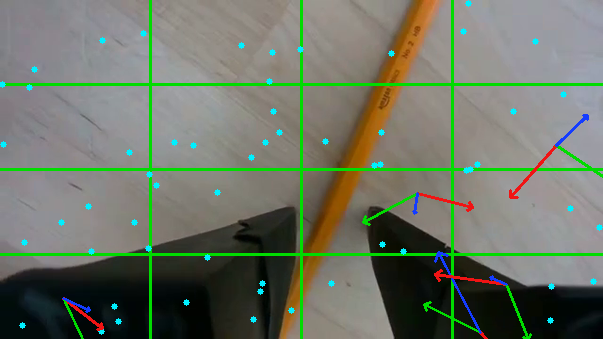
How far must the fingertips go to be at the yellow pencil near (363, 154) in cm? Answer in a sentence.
That's about 2.8 cm.
